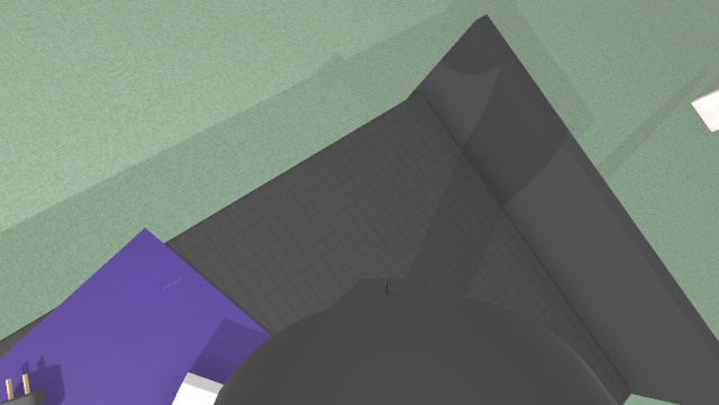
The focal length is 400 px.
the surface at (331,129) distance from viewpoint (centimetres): 157.1
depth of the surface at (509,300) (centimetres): 57.7
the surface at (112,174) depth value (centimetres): 129.4
